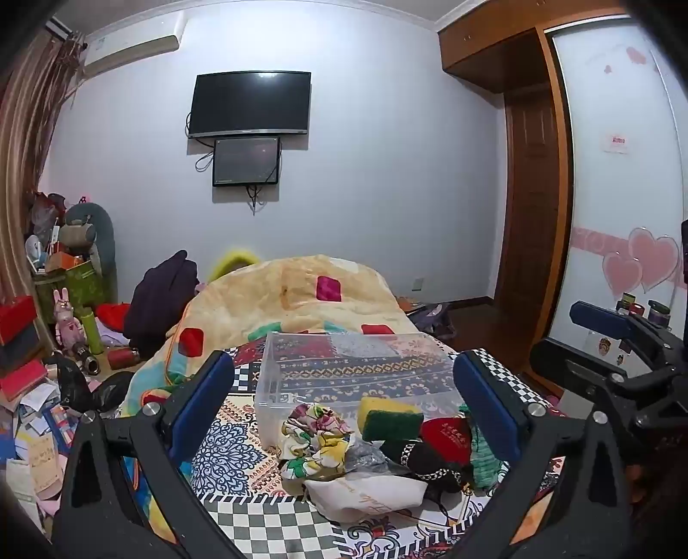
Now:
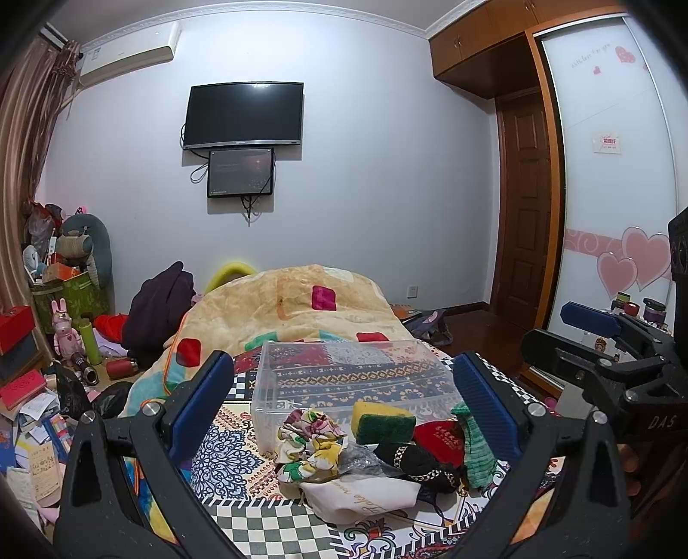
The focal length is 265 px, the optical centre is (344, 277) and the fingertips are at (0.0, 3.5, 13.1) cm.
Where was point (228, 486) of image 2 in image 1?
[230, 481]
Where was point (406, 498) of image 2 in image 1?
[413, 497]
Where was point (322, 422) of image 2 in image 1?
[329, 418]
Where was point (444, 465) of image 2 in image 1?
[451, 464]
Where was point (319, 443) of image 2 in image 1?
[324, 440]
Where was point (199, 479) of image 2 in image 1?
[199, 474]
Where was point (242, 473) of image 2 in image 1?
[244, 468]
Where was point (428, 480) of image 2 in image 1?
[434, 479]
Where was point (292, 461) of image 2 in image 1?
[296, 457]
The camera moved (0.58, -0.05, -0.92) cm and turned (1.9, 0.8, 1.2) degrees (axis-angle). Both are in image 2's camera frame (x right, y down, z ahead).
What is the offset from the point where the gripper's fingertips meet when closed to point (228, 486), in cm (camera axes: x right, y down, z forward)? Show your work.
Same point in image 1: (230, 481)
Lens distortion: too large to triangulate
Depth ≈ 19.2 cm
Right of the camera ≈ -12.1 cm
Down from the camera ≈ 21.9 cm
From the fingertips = (right, down, depth) - fingertips = (-12.1, 21.9, 19.2) - (0.0, 3.5, 13.1) = (-12.1, 18.4, 6.1) cm
If I closed now, would that point be between the fingertips? no
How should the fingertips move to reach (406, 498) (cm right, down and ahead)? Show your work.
Same point in image 1: (413, 497)
Lens distortion: noticeable, but triangulation still works here
Without the rotation = (413, 497) rotated by (-1.9, -0.8, -1.2) degrees = (416, 510)
Disparity in y = 510 - 498 = 12 px
Pixels from centre = 510 - 277 = 233 px
Depth = (focal length · move down - pixels from centre · move ahead) / disparity = (265 · (-0.05) - 233 · (-0.92)) / 12 = (-13.25 - (-214.36)) / 12 = 201.11 / 12 = 16.8 cm
Right of the camera ≈ 5.5 cm
Down from the camera ≈ 19.4 cm
From the fingertips = (right, down, depth) - fingertips = (5.5, 19.4, 16.8) - (0.0, 3.5, 13.1) = (5.5, 15.9, 3.7) cm
If I closed now, would that point be between the fingertips? no
